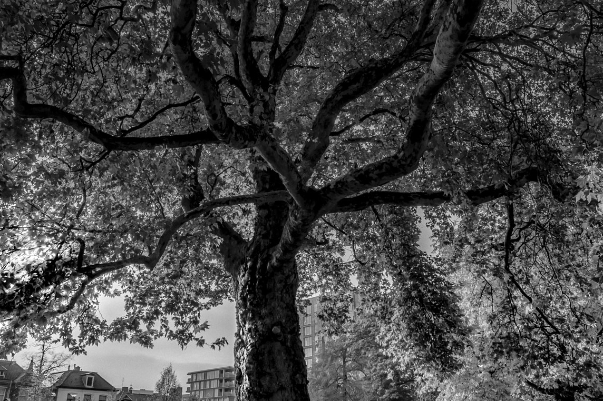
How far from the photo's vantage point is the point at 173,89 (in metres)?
8.80

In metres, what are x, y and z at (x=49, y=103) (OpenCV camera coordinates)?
(-4.79, -1.82, 8.32)

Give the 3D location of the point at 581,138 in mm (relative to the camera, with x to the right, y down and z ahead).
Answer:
(4514, -996, 7353)

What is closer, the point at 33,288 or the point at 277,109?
the point at 33,288

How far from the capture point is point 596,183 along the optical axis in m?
6.90

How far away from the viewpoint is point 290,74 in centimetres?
1330

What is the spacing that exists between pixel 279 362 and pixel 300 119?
6.29 metres

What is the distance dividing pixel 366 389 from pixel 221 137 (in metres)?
46.4

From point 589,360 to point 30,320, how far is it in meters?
13.8

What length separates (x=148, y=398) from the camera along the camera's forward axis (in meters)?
73.8

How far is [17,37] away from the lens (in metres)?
7.55

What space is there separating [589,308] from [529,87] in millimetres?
6039

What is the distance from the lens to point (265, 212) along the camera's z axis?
1255cm

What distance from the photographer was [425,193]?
9993 mm

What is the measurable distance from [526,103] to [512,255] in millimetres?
3686

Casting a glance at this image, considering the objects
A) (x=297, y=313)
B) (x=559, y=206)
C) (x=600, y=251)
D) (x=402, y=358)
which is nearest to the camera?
(x=600, y=251)

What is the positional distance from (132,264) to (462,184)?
7.73 m

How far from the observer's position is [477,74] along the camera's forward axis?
11015mm

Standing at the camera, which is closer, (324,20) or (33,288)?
(33,288)

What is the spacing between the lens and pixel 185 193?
11.3 meters

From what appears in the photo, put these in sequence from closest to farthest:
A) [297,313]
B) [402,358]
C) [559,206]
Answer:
[559,206]
[297,313]
[402,358]

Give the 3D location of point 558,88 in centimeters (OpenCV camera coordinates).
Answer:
(453, -197, 806)

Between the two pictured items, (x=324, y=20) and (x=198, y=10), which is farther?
(x=324, y=20)
